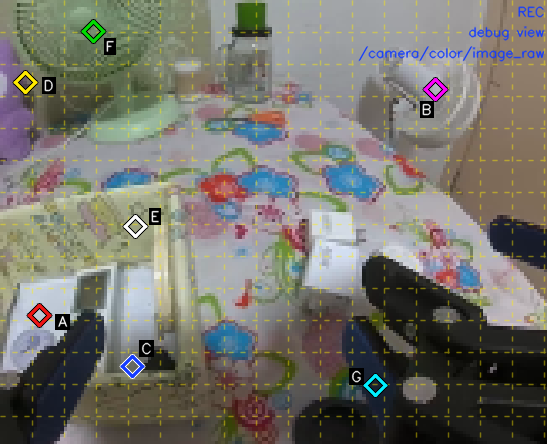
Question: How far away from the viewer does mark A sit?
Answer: about 0.230 m

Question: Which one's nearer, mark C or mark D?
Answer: mark C

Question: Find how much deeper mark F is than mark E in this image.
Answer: about 0.054 m

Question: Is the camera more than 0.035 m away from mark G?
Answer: yes

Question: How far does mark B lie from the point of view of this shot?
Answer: about 0.707 m

